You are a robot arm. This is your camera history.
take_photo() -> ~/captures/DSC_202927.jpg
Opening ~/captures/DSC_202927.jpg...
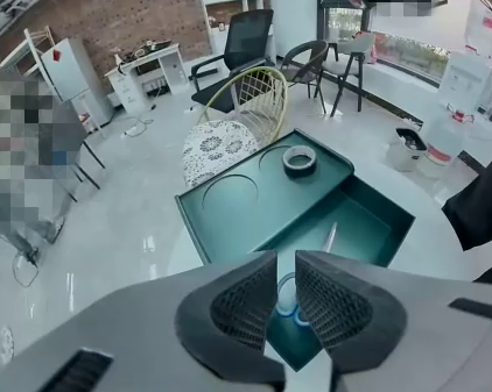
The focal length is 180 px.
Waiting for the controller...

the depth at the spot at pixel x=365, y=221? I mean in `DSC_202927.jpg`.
about 0.25 metres
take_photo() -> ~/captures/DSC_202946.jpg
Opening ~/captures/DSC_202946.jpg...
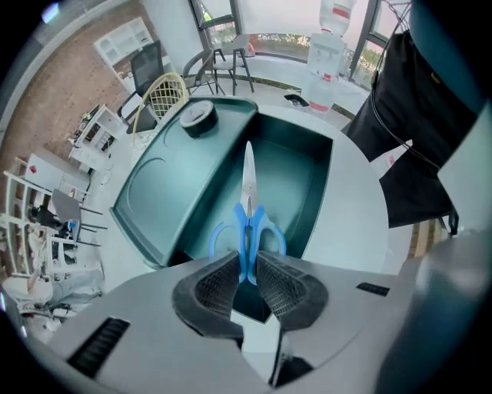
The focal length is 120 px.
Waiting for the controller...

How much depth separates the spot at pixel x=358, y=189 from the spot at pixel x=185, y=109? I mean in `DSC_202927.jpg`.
about 2.09 metres
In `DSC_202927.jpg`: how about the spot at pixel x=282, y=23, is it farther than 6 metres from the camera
no
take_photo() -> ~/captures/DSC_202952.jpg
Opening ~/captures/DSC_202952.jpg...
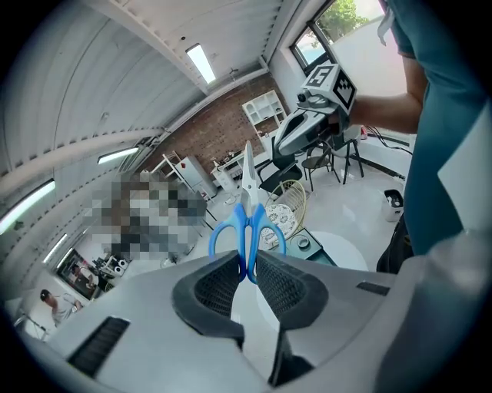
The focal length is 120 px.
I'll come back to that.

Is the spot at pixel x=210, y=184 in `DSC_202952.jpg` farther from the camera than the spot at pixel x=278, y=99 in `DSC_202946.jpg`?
yes
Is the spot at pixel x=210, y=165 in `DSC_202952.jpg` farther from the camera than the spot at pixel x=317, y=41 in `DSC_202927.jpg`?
yes
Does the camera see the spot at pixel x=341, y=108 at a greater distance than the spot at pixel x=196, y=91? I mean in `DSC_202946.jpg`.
no
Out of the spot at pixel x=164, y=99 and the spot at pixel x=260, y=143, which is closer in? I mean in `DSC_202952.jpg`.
the spot at pixel x=164, y=99
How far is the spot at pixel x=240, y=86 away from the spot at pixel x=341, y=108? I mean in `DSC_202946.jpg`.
about 1.62 metres
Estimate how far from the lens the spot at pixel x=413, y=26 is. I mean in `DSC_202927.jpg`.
about 0.79 metres
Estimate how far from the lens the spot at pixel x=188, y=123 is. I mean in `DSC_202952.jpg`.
about 3.35 metres
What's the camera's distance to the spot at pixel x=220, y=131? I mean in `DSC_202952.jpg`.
about 3.60 metres
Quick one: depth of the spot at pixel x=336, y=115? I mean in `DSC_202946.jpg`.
about 1.15 metres
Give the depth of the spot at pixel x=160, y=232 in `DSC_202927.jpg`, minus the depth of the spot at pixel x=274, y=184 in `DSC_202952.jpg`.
-0.50 metres
